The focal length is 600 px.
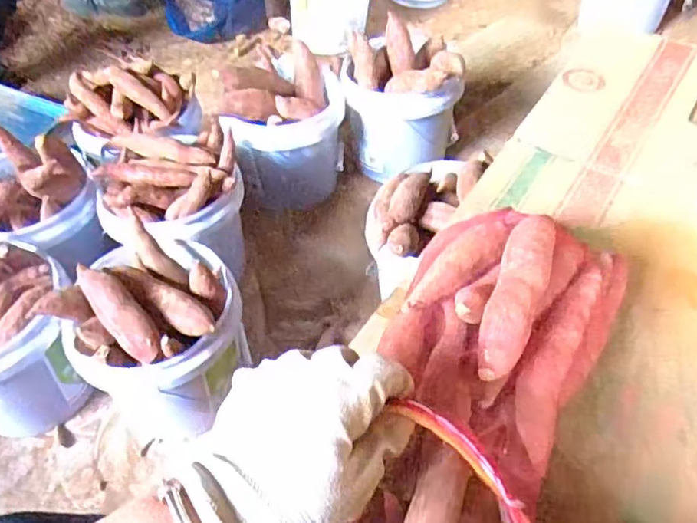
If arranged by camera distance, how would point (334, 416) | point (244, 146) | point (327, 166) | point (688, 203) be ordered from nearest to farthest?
point (334, 416), point (688, 203), point (244, 146), point (327, 166)

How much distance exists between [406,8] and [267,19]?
1.306 feet

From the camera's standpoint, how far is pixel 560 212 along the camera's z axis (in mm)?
623

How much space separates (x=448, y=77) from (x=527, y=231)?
0.654 metres

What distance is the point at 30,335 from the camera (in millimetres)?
689

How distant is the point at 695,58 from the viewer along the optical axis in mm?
803

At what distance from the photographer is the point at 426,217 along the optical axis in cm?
76.1

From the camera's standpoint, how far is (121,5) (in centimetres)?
174.2

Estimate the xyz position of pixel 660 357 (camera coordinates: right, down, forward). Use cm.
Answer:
(25.2, 7.8, 50.4)

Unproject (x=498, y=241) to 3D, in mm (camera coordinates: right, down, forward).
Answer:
(113, -15, 466)

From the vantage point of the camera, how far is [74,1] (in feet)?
5.600

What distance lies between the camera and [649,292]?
552 mm

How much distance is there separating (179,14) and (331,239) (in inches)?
34.16

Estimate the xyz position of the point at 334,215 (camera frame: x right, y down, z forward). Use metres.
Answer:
(-0.026, -0.086, 1.112)

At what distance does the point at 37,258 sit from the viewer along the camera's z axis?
76.4cm

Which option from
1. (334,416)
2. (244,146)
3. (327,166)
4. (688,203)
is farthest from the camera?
(327,166)

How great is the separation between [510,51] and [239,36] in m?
0.693

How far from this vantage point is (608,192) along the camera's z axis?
64.3 cm

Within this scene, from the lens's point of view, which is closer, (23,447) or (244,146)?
(23,447)

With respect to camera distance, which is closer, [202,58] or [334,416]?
[334,416]

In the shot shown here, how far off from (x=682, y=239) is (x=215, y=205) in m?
0.562

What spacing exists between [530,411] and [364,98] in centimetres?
74.9

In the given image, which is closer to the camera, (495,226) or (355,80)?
(495,226)
